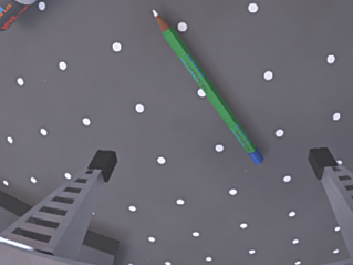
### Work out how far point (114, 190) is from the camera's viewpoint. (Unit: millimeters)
235 mm

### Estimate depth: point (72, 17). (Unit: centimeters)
16.5 cm

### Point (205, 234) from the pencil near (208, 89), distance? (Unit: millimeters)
149 mm

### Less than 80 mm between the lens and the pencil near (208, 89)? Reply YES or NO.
NO

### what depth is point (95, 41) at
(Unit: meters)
0.172 m

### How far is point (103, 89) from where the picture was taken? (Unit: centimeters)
18.9 cm

